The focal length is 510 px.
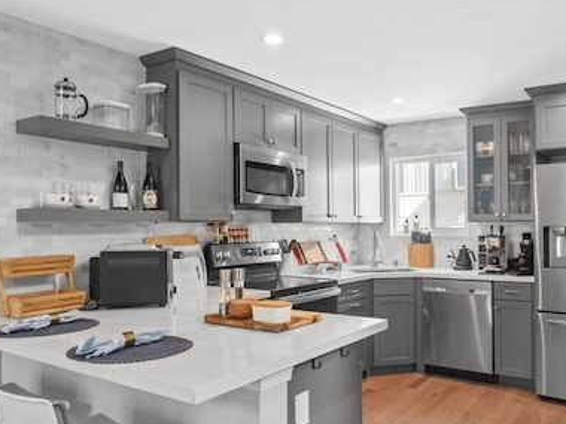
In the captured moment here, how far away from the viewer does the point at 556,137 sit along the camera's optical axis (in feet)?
12.7

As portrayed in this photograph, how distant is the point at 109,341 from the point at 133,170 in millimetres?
1735

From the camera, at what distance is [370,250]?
5.51 m

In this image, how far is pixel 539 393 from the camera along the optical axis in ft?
12.0

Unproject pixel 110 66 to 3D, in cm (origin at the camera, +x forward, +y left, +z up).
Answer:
(328, 103, 89)

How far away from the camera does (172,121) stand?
3326 millimetres

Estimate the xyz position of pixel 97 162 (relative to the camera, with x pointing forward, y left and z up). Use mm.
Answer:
(3183, 1083, 288)

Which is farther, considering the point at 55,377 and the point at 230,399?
the point at 55,377

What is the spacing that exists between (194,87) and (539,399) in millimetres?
3370

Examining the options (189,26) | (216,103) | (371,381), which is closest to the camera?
(189,26)

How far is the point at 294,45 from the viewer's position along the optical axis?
3.15 metres

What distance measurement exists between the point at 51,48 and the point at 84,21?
0.27m

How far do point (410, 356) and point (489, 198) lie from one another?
1592 millimetres

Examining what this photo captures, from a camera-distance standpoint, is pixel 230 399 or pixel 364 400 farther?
pixel 364 400

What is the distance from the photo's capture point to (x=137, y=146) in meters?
3.24

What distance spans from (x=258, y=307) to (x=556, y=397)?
2819mm

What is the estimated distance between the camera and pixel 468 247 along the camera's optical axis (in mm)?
4863

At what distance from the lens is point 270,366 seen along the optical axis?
5.14 feet

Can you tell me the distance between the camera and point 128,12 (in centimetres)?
275

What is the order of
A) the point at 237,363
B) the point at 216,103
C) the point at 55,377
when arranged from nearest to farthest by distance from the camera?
the point at 237,363 → the point at 55,377 → the point at 216,103

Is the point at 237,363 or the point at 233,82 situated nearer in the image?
the point at 237,363

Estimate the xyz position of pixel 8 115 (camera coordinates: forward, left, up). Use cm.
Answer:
(281, 139, 49)

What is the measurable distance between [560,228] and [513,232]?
36.8 inches
